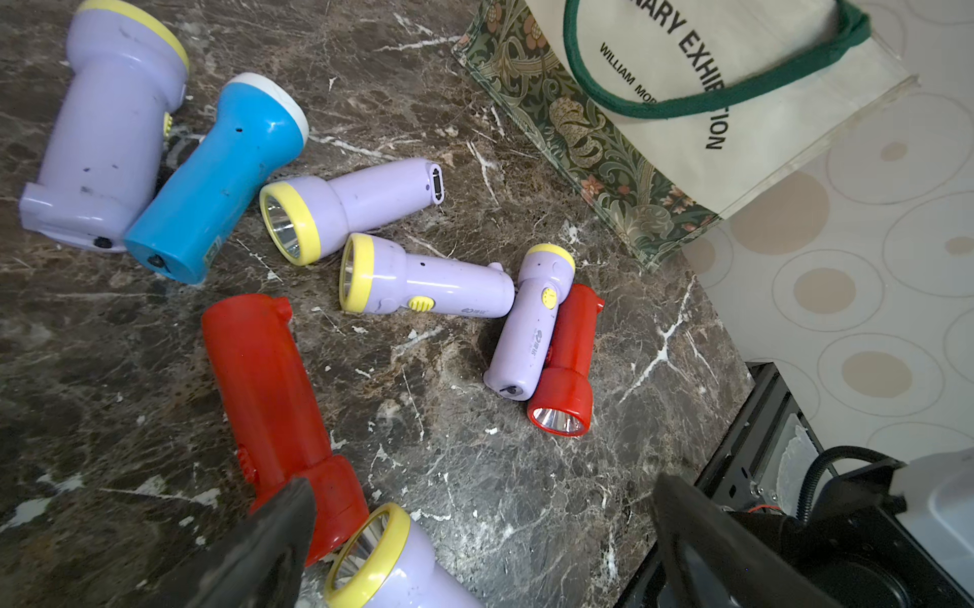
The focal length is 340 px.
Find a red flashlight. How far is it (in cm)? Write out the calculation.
Location: (255, 357)
Edges: (227, 299), (327, 553)
Size in the image = √((327 − 227)² + (553 − 299)²) = 273 px
Actual size ≈ 11.8 cm
Distance = focal length × actual size ÷ size in the image = 340 × 11.8 ÷ 273 = 14.7 cm
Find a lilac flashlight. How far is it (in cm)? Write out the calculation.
Location: (546, 275)
Edges: (510, 314), (552, 329)
Size in the image = √((552 − 510)² + (329 − 314)²) = 45 px
Actual size ≈ 3.3 cm
Distance = focal length × actual size ÷ size in the image = 340 × 3.3 ÷ 45 = 24.9 cm
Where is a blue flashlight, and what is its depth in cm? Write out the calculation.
Location: (255, 140)
Edges: (160, 272), (282, 89)
Size in the image = √((282 − 160)² + (272 − 89)²) = 220 px
Actual size ≈ 11.7 cm
Distance = focal length × actual size ÷ size in the image = 340 × 11.7 ÷ 220 = 18.1 cm
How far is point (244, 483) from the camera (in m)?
0.17
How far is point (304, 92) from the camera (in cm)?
26.8
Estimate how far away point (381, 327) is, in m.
0.23
